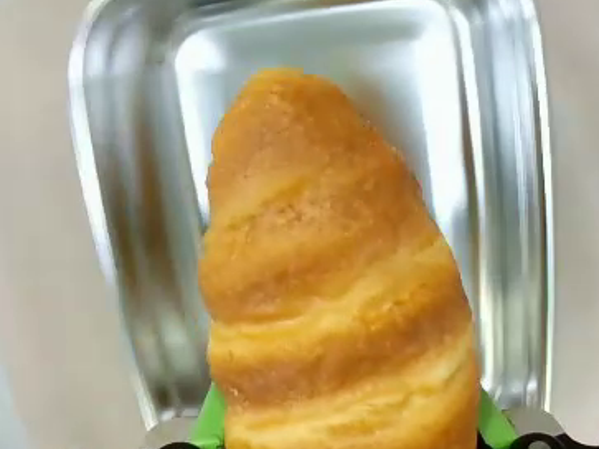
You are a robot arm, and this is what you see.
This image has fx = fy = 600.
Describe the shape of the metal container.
Rectangular with rounded corners
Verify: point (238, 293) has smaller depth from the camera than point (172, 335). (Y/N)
Y.
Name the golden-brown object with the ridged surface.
A croissant-like bread roll
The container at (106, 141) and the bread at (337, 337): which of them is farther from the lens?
The container.
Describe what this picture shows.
A golden-brown, ridged bread roll is held by a gripper with green fingers above an empty, shiny metal container on a beige surface.
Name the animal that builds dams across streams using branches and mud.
The beaver
